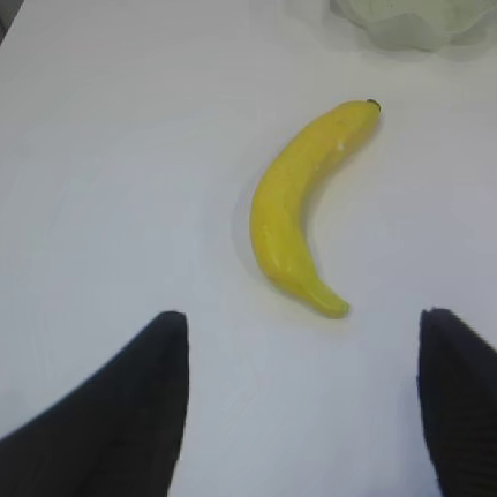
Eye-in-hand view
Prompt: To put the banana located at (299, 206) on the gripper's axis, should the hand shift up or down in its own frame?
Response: Down.

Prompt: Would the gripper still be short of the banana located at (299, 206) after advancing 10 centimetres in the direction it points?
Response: Yep.

